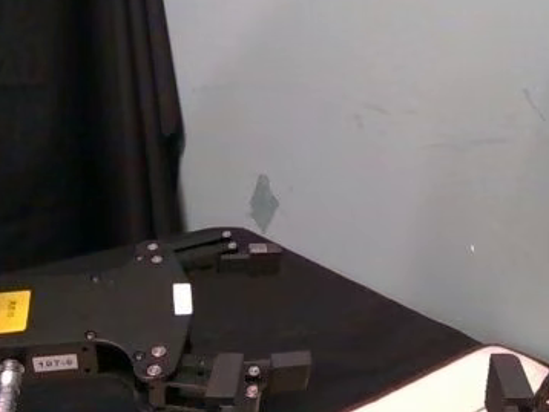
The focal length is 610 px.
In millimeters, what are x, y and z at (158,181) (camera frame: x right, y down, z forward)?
(-169, -37, 919)

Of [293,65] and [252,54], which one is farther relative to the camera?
[252,54]

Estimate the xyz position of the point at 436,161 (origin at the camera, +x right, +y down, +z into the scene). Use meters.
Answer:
(0.142, -0.039, 0.518)

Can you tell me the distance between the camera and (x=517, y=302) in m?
0.469

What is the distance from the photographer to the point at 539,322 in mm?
455

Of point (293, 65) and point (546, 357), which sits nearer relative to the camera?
point (546, 357)

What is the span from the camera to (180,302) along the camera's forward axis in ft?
0.956

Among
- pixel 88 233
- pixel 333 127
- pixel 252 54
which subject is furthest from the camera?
pixel 88 233

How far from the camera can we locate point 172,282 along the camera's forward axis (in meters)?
0.301

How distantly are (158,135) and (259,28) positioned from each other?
276 millimetres

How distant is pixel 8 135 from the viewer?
2.813 feet

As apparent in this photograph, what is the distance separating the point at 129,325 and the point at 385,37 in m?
0.371

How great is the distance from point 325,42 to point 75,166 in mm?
475

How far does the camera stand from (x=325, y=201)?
0.670 m

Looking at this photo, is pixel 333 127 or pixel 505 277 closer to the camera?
pixel 505 277

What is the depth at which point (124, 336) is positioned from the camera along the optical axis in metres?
0.276

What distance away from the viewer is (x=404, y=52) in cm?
52.3

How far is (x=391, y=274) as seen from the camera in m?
0.599

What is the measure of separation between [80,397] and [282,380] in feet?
0.825

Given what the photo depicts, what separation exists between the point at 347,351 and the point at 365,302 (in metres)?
0.098

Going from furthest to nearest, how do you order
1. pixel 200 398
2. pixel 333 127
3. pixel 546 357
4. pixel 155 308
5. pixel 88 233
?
pixel 88 233
pixel 333 127
pixel 546 357
pixel 155 308
pixel 200 398

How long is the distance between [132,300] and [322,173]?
1.311 ft

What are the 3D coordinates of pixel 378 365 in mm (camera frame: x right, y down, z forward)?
(82, 125, 474)
